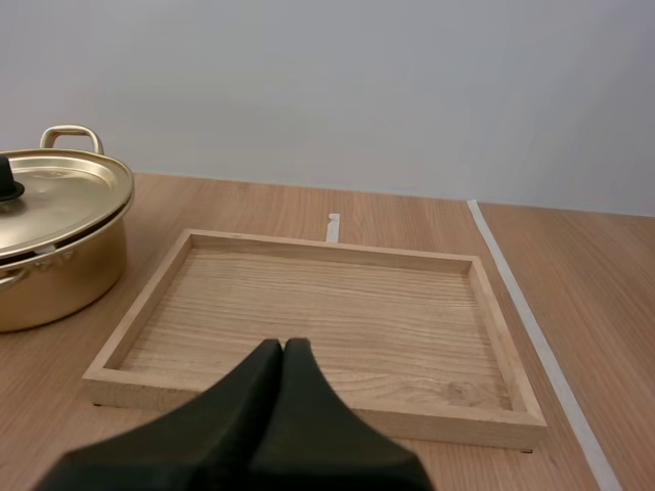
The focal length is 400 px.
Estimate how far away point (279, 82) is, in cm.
41.1
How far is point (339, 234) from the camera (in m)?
0.401
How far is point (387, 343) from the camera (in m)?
0.277
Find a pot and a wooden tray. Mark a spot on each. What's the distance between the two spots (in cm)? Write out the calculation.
Pot: pixel (64, 198), depth ≈ 28.3 cm
Wooden tray: pixel (405, 327), depth ≈ 28.9 cm
Offset across the image ≈ 26.3 cm
Depth offset = 28.9 - 28.3 = 0.6 cm
Total distance = sqrt(offset across the image^2 + depth offset^2) = sqrt(26.3^2 + 0.6^2) = 26.3 cm
